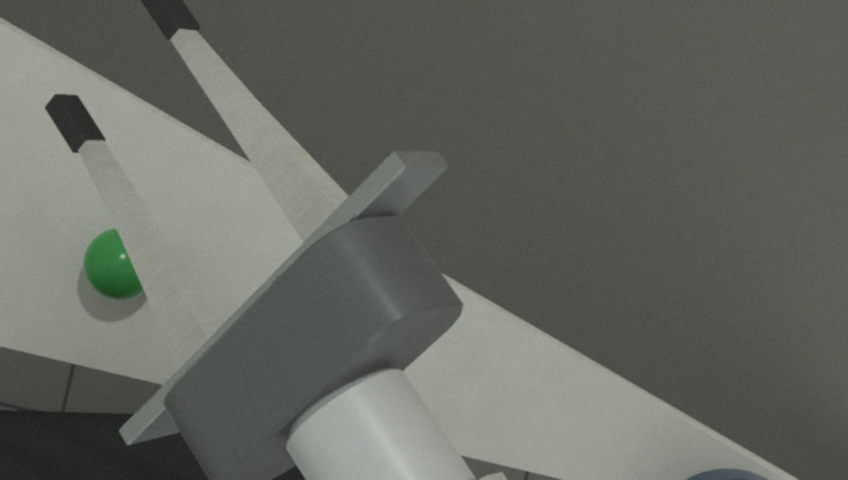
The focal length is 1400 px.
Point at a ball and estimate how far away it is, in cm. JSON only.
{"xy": [111, 267], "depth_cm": 73.9}
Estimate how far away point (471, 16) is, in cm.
148.4
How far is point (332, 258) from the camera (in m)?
0.38
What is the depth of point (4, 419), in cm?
75.3
